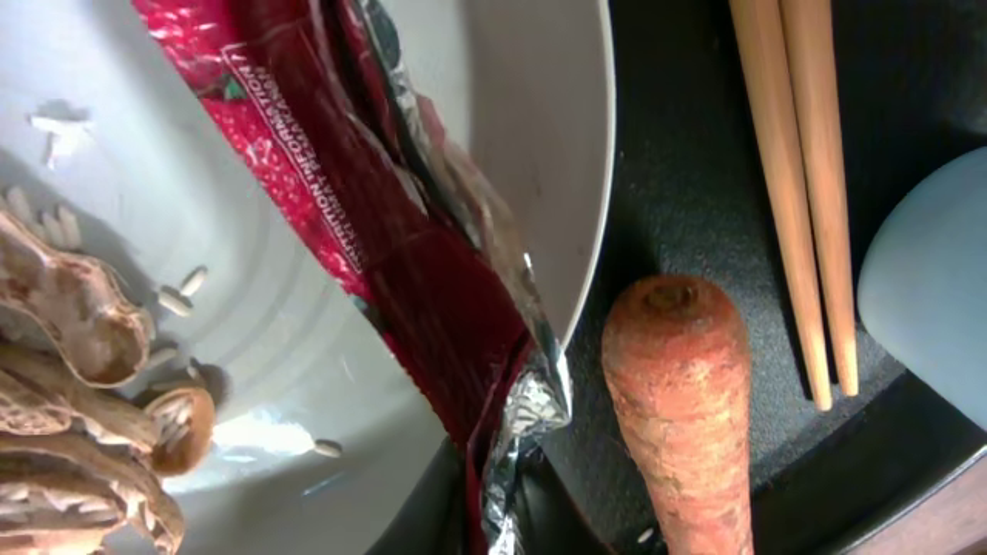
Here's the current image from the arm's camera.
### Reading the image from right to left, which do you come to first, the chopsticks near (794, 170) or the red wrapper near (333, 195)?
The chopsticks

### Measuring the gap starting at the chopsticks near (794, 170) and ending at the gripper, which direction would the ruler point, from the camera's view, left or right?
Left

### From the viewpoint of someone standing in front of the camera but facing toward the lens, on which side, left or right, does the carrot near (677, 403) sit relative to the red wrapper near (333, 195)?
Left

